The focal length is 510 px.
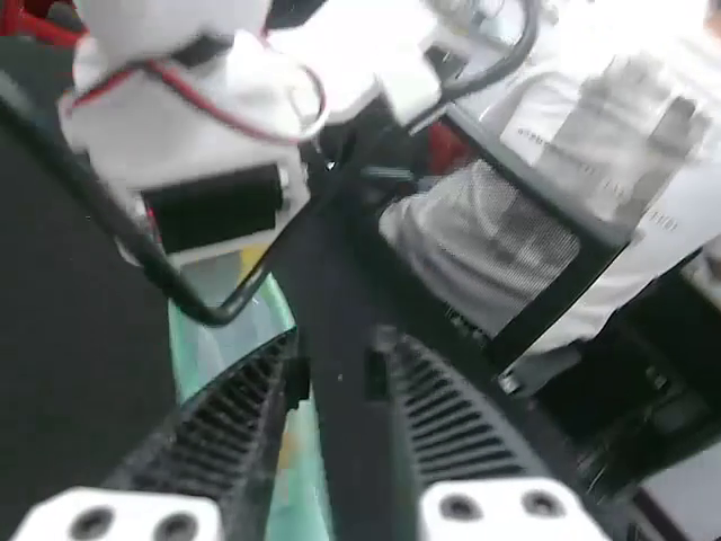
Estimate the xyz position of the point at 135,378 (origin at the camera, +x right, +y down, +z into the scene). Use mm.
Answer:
(-142, 75, 334)

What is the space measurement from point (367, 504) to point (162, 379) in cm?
16.3

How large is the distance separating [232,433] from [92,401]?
10.42 inches

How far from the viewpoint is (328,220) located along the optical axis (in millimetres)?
567

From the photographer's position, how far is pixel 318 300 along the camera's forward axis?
0.469 metres

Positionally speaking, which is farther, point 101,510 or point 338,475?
point 338,475

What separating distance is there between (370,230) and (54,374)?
36.1cm

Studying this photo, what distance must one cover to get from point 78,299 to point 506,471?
1.133 feet

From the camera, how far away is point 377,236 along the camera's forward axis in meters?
0.593

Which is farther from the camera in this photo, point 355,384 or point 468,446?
point 355,384

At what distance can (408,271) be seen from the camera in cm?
57.2

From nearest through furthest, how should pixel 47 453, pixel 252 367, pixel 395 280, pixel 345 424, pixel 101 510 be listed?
1. pixel 101 510
2. pixel 252 367
3. pixel 47 453
4. pixel 345 424
5. pixel 395 280

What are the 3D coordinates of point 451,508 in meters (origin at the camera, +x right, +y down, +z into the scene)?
(0.014, 0.036, 0.075)

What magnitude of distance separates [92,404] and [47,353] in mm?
44

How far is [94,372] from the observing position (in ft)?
1.064

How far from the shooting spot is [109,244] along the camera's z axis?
1.307 feet

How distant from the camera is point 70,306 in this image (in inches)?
13.68

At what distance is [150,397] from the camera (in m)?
0.330

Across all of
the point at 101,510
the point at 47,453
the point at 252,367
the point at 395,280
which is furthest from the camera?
the point at 395,280

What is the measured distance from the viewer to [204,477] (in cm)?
8.2

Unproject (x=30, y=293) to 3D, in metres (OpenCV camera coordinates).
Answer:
(-0.214, 0.021, 0.340)

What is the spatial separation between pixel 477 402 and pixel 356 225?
0.494 meters

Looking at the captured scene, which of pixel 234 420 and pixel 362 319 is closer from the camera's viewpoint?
pixel 234 420
